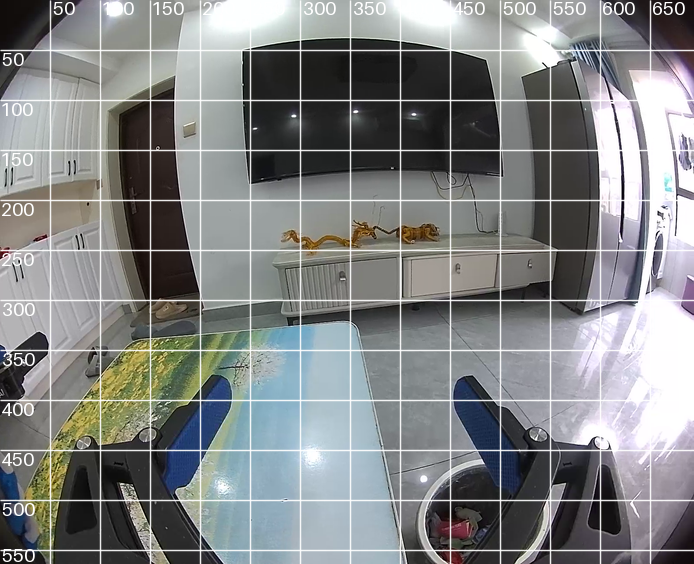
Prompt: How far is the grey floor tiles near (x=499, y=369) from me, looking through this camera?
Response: 99 centimeters

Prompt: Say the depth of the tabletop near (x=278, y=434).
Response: 30 centimeters

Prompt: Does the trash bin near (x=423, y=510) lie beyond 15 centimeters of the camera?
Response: yes

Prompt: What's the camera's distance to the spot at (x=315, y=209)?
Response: 145 centimeters

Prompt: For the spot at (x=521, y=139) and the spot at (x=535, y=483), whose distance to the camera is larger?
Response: the spot at (x=521, y=139)

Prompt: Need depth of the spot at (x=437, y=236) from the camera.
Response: 143 centimeters

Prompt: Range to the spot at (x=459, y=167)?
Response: 135 centimeters

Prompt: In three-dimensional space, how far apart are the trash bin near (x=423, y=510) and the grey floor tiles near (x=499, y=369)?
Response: 86 centimeters

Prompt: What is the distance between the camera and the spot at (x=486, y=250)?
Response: 135 centimeters

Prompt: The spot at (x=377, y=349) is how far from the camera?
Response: 124 centimeters

